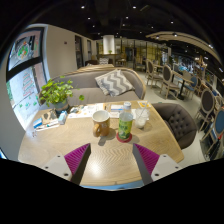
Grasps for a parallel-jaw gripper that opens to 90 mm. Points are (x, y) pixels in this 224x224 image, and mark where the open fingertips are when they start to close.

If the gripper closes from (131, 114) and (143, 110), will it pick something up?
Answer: No

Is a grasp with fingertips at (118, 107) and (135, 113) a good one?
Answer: Yes

